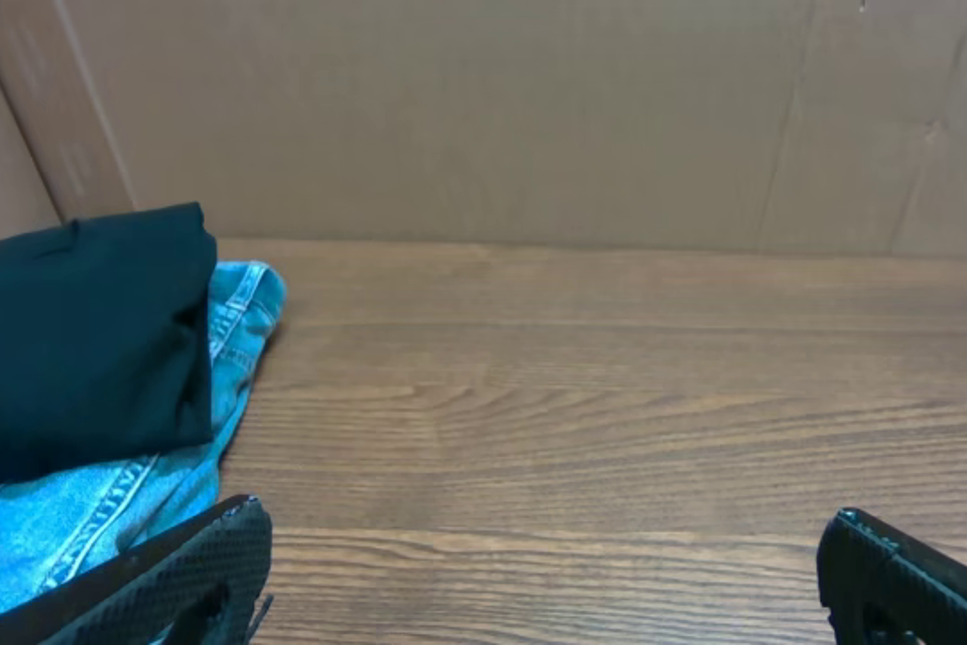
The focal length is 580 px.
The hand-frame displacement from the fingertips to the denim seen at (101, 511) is 0.20 m left, 0.12 m down and 0.12 m forward.
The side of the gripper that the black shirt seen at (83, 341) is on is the left.
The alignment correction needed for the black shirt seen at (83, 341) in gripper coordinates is 0.24 m left and 0.06 m down.
